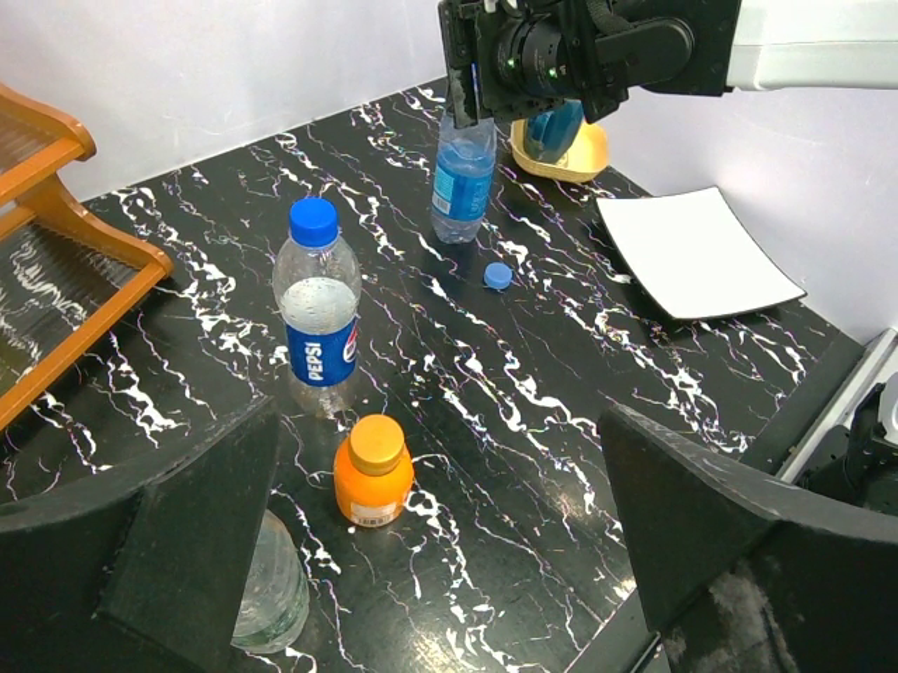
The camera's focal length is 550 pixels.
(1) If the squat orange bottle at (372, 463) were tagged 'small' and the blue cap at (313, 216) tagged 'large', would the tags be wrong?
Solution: Yes.
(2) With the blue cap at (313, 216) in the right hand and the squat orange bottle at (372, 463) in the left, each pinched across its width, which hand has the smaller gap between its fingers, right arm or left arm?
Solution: Right arm.
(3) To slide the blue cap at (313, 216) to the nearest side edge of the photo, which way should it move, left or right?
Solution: Left.
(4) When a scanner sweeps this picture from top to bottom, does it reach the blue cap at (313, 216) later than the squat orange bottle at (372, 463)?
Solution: No.
